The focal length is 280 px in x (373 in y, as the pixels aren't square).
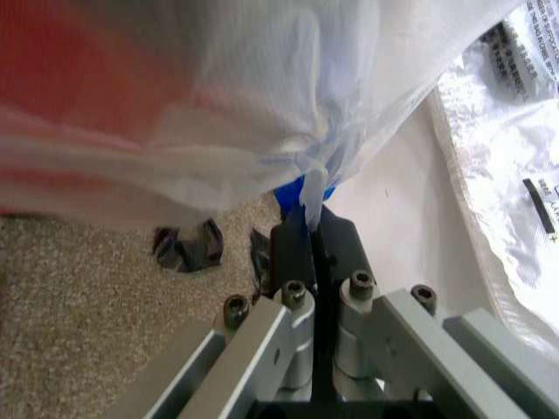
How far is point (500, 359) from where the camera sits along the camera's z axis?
6.2cm

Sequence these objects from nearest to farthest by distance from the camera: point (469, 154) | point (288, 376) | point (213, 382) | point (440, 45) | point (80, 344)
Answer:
point (213, 382)
point (288, 376)
point (440, 45)
point (80, 344)
point (469, 154)

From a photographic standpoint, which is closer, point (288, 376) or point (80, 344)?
point (288, 376)

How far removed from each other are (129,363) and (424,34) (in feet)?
0.73

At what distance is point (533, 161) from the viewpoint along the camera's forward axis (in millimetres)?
191

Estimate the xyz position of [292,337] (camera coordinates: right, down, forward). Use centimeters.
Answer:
(0.4, 2.8, 8.4)

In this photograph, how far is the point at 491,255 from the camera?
0.17 meters

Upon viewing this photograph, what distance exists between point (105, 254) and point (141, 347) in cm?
5.7

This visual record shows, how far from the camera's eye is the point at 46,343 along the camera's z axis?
0.537ft

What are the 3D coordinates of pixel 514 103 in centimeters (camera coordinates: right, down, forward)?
(18.8, -6.5, 22.2)

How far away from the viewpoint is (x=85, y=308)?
0.598ft

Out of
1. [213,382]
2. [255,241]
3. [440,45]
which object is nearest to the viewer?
[213,382]

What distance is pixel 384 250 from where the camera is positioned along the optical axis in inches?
11.57

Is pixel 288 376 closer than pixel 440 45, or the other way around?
pixel 288 376

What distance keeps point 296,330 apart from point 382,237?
0.776 ft

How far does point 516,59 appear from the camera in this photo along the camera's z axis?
8.70 inches

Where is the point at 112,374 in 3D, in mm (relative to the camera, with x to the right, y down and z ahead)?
(-109, 80, 185)

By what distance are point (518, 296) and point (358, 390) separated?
0.13 meters

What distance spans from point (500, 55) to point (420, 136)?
7.6 centimetres

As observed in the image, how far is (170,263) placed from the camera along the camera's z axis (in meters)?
0.24

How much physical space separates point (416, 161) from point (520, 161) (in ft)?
0.31

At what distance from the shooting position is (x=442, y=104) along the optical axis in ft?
0.83

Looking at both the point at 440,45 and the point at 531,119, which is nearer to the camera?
the point at 440,45
